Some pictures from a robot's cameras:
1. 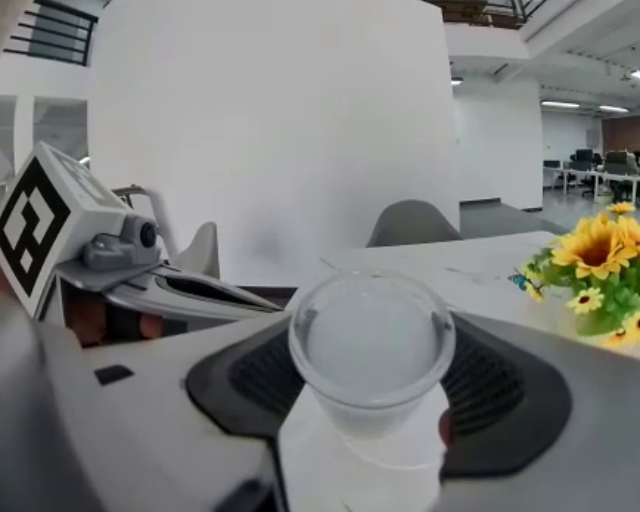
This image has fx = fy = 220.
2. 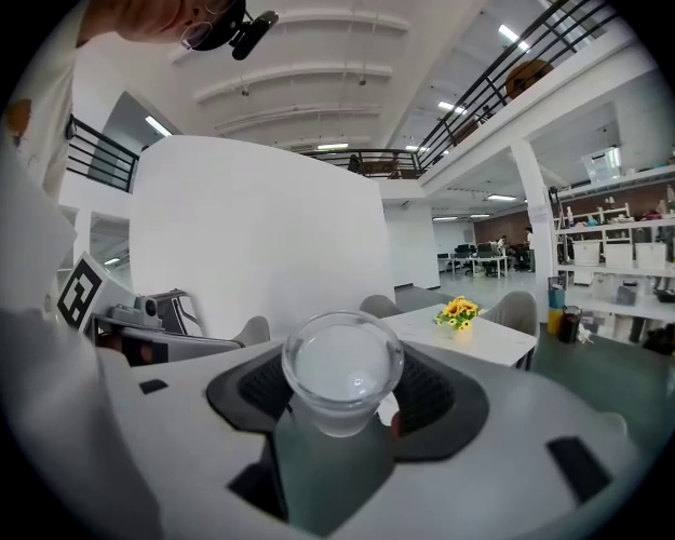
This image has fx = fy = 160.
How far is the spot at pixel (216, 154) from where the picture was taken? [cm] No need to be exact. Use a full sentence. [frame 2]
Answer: The range from the camera to the spot at pixel (216, 154) is 158 cm.
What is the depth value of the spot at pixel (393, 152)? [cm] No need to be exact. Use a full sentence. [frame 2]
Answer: The distance from the camera to the spot at pixel (393, 152) is 332 cm.
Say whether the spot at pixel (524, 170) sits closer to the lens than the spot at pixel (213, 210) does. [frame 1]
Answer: no
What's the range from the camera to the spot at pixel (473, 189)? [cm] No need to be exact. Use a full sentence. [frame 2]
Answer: The distance between the lens and the spot at pixel (473, 189) is 311 cm.
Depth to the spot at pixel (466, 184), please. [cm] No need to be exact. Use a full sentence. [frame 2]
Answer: From where the picture was taken, the spot at pixel (466, 184) is about 286 cm away.
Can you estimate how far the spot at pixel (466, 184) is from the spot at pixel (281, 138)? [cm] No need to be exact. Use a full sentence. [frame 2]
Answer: A straight line from the spot at pixel (281, 138) to the spot at pixel (466, 184) would be 628 cm long.
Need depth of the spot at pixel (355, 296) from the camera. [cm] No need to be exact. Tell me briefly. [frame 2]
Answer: The depth of the spot at pixel (355, 296) is 181 cm.
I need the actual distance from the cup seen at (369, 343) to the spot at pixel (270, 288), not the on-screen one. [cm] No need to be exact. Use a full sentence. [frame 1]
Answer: The distance separating the cup seen at (369, 343) and the spot at pixel (270, 288) is roughly 180 cm.
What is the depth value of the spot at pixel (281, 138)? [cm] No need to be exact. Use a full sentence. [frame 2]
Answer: Seen from the camera, the spot at pixel (281, 138) lies at a depth of 498 cm.
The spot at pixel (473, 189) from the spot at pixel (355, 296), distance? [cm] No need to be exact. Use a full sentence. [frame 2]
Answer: The vector from the spot at pixel (473, 189) to the spot at pixel (355, 296) has a length of 416 cm.
